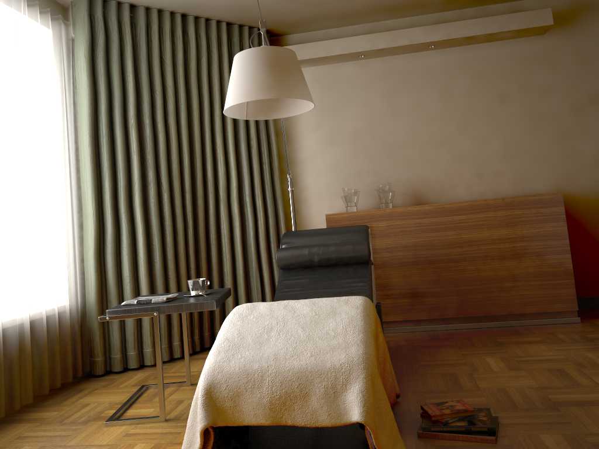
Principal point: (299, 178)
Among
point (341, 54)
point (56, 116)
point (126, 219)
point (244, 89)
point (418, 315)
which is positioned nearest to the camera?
point (244, 89)

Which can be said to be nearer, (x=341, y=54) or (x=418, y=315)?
(x=418, y=315)

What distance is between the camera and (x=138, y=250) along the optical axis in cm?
343

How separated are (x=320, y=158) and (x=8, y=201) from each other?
7.84ft

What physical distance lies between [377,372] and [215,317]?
2.25 metres

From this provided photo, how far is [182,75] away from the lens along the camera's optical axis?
378cm

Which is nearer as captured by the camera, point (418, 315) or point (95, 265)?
point (95, 265)

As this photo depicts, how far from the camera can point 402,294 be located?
3.73 m

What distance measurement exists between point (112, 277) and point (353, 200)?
5.88 ft

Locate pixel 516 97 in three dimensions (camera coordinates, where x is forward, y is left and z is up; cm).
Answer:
(412, -173, 64)

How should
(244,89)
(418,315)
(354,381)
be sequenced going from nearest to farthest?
1. (354,381)
2. (244,89)
3. (418,315)

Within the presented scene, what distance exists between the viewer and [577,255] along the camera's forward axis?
396cm

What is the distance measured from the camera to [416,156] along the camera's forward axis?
4218 millimetres

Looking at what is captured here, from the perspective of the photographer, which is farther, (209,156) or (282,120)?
(209,156)

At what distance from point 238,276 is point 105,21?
2.04 metres

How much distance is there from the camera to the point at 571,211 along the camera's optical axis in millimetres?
3994

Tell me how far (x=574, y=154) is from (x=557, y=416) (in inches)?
100

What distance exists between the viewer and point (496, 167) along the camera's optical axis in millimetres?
4108

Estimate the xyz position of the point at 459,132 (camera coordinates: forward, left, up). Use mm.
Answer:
(4180, -1294, 369)

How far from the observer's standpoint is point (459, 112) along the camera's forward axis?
4190 millimetres

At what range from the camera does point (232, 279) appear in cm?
386

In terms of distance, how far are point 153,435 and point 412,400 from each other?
1.14m

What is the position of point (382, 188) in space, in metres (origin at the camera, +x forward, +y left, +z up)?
(3.92, -0.63, -0.08)
